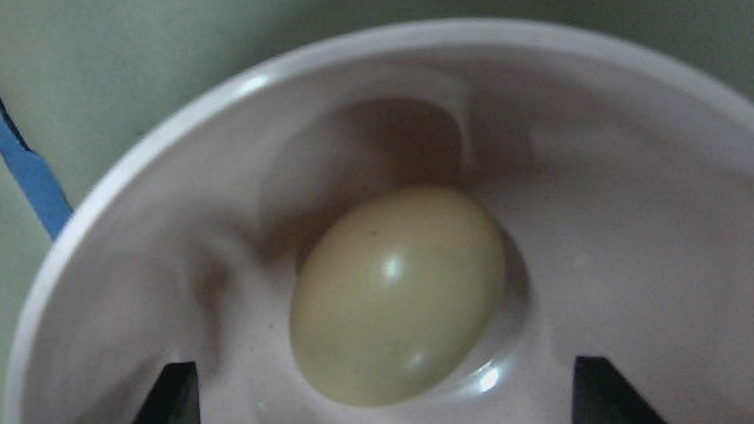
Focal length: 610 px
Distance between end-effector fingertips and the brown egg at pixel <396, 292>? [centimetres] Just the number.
4.1
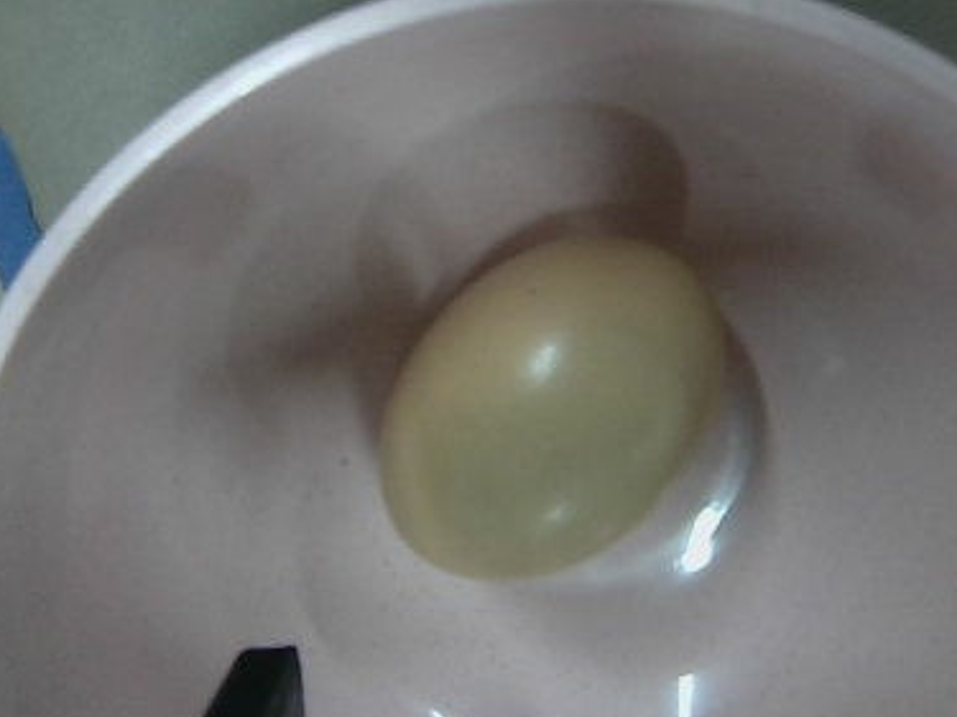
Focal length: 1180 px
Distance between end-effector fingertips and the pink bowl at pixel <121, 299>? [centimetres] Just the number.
8.5
